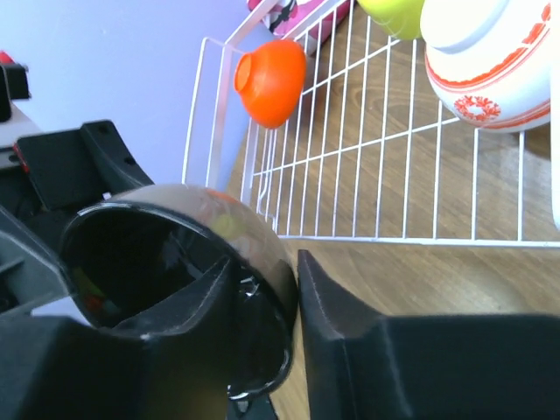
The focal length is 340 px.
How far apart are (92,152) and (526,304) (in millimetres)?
311

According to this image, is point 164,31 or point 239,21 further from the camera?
point 239,21

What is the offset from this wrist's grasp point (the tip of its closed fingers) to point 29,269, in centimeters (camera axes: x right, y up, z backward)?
(-11.2, -0.7, -0.9)

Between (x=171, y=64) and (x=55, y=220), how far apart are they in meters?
0.44

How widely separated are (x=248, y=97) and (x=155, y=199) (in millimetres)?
319

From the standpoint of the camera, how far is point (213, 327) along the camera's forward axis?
87mm

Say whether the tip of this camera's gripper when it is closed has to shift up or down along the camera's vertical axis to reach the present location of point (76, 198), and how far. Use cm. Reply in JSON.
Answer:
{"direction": "up", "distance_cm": 2.9}

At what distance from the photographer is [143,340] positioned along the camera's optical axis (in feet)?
0.15

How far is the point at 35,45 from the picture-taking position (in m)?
0.49

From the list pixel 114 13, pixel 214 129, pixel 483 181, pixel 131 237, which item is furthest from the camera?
pixel 114 13

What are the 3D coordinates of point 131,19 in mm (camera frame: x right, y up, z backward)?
(-230, 294, -519)

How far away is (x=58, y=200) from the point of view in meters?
0.22

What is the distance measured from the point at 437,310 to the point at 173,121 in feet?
1.75

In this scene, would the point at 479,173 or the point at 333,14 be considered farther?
the point at 333,14

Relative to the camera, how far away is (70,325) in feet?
0.12

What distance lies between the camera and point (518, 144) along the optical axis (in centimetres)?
23.9

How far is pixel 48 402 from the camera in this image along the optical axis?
0.03m

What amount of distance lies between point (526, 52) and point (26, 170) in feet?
0.93

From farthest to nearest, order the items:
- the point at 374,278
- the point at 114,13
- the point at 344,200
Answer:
the point at 114,13 → the point at 344,200 → the point at 374,278

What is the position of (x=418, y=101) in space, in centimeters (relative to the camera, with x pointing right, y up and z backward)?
(12.6, 10.2, -31.6)

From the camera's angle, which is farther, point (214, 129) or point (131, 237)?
point (214, 129)

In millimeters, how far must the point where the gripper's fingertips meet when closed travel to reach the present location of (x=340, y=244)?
244

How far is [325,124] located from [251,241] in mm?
324

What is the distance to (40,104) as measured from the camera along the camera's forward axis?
0.53 meters

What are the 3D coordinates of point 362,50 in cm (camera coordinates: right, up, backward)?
(9.2, 18.5, -39.1)

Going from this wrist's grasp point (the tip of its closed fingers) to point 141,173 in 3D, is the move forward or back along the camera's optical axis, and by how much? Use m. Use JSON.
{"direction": "forward", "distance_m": 0.081}

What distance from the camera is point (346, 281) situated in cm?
36.7
